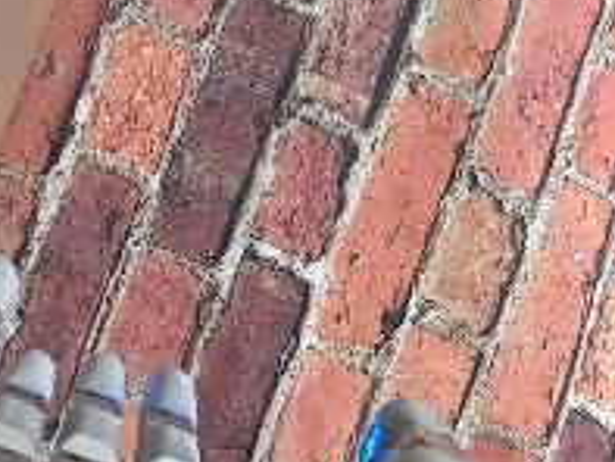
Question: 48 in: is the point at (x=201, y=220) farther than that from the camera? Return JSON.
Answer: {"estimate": false}

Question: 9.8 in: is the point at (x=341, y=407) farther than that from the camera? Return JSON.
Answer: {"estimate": true}

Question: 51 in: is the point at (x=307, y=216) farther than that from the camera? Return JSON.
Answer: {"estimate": false}

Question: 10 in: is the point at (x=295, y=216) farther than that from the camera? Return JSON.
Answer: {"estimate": true}

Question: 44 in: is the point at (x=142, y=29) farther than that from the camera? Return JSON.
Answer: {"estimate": false}

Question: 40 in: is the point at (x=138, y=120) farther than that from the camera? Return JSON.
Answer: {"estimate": false}

